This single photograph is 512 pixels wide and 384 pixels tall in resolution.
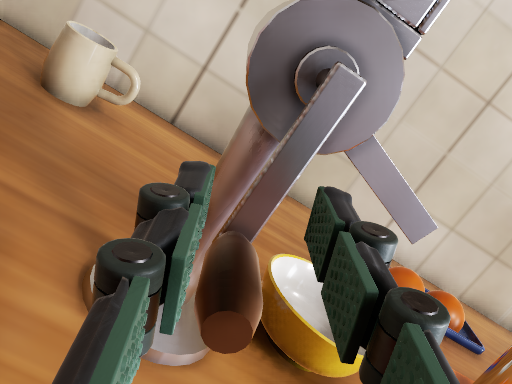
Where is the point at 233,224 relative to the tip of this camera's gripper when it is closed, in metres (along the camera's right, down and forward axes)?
(-0.013, 0.003, 0.050)

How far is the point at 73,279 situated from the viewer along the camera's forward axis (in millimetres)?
317

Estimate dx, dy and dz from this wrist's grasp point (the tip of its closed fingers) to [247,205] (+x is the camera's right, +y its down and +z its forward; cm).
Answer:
(-0.6, -0.6, 4.7)

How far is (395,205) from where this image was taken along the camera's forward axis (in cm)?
29.8

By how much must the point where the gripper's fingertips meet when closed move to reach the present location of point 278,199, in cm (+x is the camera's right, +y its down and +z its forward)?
(0.8, -0.9, 4.6)

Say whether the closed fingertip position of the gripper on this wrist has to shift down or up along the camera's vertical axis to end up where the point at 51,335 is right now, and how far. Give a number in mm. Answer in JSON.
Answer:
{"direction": "down", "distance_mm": 69}

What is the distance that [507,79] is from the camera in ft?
2.393

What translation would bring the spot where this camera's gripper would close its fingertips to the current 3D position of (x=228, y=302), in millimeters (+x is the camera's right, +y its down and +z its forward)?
(-12, 26, -8)

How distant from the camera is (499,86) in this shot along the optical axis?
2.405ft

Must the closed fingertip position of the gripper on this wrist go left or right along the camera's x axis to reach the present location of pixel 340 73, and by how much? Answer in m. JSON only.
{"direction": "right", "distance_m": 0.033}

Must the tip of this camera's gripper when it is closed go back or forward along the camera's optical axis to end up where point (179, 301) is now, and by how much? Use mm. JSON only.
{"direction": "back", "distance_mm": 48}

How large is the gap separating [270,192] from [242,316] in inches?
2.75

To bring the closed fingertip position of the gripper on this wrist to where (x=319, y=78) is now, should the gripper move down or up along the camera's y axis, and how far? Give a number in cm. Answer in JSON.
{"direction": "up", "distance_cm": 6.5}

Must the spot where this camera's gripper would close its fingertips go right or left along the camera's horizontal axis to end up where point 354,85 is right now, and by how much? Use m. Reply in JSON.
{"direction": "right", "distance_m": 0.039}

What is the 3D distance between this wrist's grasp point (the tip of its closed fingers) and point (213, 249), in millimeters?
36

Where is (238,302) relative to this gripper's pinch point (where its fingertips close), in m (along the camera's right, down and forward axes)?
(-0.008, 0.026, -0.007)

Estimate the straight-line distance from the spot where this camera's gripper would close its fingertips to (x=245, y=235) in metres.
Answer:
0.053

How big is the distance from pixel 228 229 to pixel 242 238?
0.017 m

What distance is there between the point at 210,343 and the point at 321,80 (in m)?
0.124

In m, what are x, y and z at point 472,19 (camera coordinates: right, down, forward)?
(0.319, -0.254, 0.697)
